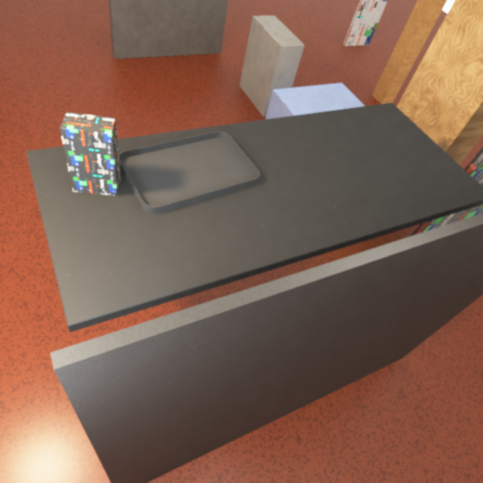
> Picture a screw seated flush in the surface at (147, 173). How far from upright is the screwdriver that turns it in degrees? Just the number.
0
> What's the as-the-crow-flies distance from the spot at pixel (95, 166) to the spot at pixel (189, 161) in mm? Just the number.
270
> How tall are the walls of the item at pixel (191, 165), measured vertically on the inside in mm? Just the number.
21
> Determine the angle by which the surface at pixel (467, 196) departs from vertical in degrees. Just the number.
90
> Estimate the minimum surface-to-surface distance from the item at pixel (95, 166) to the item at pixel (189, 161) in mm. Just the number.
14
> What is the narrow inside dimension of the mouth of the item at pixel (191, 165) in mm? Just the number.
207
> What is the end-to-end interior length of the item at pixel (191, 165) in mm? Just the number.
323
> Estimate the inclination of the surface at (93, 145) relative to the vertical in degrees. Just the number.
0
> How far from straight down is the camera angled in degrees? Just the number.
40
